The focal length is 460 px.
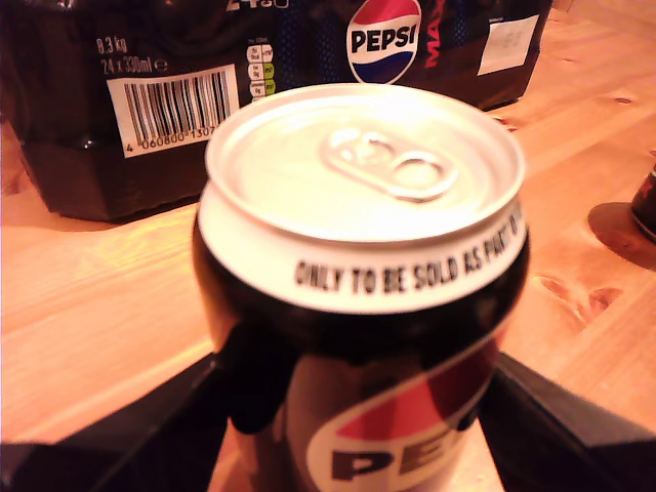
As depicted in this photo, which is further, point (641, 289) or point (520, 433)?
point (641, 289)

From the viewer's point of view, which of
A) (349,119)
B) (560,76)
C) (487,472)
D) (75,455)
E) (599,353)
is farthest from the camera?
(560,76)

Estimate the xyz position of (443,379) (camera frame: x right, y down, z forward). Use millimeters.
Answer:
(17, 21, 74)

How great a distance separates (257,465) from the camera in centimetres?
10.3

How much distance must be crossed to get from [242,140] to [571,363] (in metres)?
0.182

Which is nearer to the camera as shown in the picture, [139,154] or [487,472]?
[487,472]

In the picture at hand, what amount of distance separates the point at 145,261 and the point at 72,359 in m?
0.056

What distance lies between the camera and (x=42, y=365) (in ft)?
0.565

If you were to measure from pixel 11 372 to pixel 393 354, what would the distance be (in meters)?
0.165

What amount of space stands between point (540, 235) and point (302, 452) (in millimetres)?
227

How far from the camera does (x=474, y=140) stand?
0.278 ft

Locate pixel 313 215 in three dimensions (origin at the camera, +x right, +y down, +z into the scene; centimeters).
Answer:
(-0.3, -0.5, 6.8)

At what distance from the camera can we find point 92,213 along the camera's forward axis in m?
0.227

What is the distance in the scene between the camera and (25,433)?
15.3cm

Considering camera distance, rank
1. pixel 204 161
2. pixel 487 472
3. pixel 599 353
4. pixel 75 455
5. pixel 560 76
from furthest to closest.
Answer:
pixel 560 76
pixel 204 161
pixel 599 353
pixel 487 472
pixel 75 455

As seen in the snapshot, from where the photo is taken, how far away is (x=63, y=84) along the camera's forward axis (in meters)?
0.186

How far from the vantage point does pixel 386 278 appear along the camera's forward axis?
0.210 feet

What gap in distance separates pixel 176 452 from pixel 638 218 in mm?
294

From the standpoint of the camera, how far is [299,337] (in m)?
0.066

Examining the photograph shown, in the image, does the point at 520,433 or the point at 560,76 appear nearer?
the point at 520,433

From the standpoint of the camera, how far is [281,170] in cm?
7.7

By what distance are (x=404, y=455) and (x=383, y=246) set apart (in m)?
0.045

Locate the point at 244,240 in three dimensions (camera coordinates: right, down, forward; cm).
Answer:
(-1.3, -0.2, 6.8)
